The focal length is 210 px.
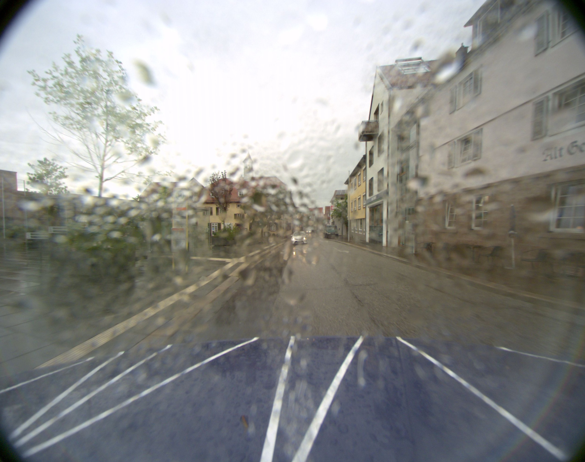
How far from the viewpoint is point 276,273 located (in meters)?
7.98

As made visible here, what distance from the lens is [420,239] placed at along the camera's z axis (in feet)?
39.2

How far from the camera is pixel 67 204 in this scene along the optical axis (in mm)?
7820

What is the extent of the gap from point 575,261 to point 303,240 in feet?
61.7

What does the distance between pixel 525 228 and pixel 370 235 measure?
15.8m

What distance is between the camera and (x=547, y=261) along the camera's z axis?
234 inches

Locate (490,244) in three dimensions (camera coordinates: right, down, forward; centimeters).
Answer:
(751, 43, 785)

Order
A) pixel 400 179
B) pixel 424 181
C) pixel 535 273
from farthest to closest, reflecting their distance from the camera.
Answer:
pixel 400 179 > pixel 424 181 > pixel 535 273

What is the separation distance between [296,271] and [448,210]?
8218mm

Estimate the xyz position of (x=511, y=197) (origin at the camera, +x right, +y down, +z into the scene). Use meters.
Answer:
(7.54, -1.25, 7.11)

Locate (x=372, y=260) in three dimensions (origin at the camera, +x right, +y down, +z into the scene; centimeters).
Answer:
(397, 138, 1038)

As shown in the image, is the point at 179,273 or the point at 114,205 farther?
the point at 114,205

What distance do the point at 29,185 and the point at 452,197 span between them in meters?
28.3

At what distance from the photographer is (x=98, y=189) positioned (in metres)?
7.10

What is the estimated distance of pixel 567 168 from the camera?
5728mm

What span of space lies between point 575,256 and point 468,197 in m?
3.89

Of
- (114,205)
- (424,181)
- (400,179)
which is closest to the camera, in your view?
(114,205)

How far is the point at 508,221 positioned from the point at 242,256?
460 inches

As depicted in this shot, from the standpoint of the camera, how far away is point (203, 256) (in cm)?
1187

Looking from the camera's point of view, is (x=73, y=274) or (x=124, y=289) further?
(x=73, y=274)

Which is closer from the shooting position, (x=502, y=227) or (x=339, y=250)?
(x=502, y=227)

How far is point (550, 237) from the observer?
243 inches

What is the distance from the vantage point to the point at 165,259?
35.0 ft
